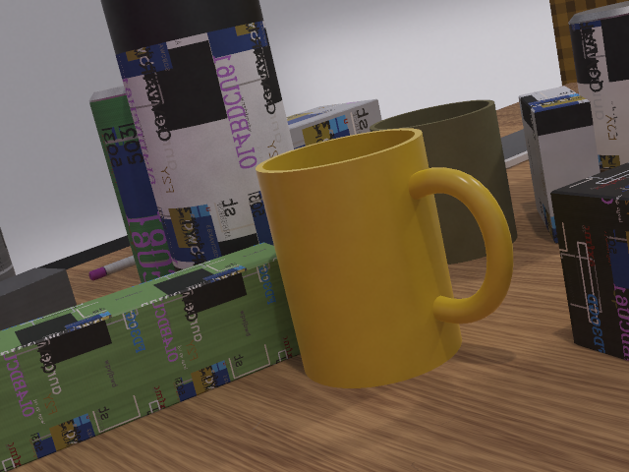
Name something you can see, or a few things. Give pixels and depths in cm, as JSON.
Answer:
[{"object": "mug", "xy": [375, 256], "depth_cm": 32.4}]

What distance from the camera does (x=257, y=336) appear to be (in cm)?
37.7

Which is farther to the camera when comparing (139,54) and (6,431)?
(139,54)

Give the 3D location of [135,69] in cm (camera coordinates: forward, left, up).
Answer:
(39.8, 8.5, 7.9)

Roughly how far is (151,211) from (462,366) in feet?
0.693

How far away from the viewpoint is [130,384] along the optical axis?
35.4cm

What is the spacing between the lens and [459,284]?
43.2 cm

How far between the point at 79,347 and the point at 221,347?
0.062m

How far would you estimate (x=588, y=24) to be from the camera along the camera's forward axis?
21.74 inches

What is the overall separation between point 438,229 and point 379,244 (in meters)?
0.035

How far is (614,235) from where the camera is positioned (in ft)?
0.968

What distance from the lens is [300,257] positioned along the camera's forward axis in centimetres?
33.3

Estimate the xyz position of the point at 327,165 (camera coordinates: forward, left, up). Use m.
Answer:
(0.315, -0.005, 0.026)

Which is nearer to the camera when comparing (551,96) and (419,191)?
(419,191)

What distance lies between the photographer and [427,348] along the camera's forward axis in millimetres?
338

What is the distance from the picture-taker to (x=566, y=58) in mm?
1075

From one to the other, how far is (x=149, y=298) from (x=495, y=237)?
0.148m

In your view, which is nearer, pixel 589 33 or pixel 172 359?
pixel 172 359
